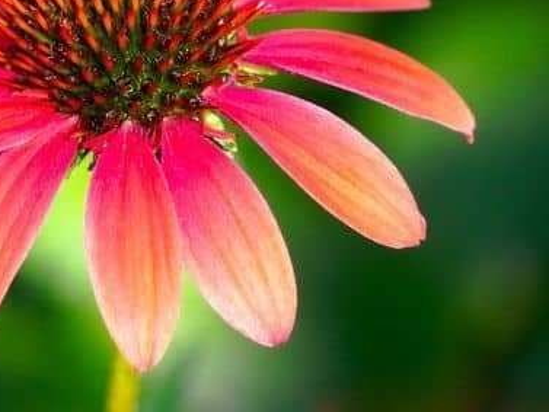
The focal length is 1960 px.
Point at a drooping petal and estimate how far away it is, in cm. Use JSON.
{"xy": [134, 246], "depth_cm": 22.1}
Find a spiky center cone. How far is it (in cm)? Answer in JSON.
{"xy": [117, 15], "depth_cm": 24.6}
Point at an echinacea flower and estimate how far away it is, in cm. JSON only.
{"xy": [143, 114], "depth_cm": 24.1}
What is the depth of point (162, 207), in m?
0.226
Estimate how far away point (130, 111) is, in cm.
24.1
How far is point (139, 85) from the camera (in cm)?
24.3
